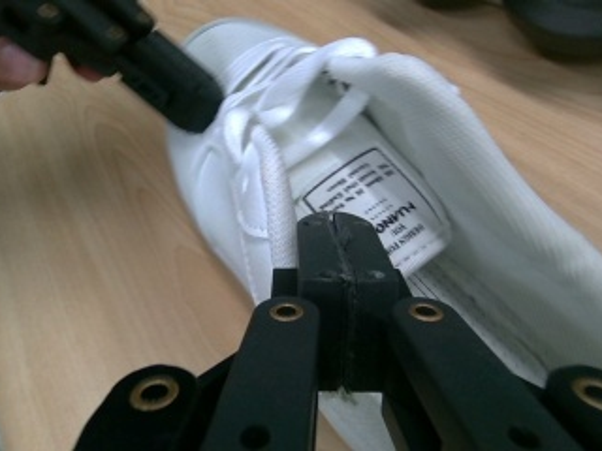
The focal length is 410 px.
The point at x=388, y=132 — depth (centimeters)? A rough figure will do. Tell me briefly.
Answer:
Seen from the camera, the point at x=388, y=132 lies at a depth of 15 cm.
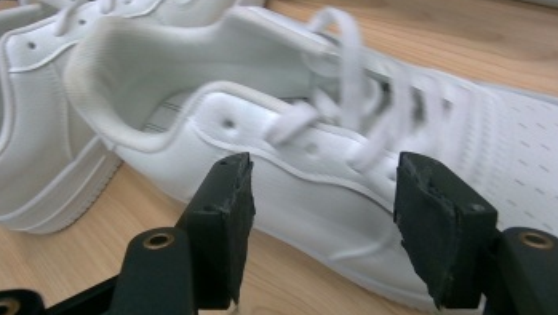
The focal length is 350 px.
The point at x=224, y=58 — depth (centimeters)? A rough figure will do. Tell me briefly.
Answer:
Seen from the camera, the point at x=224, y=58 lies at a depth of 18 cm.
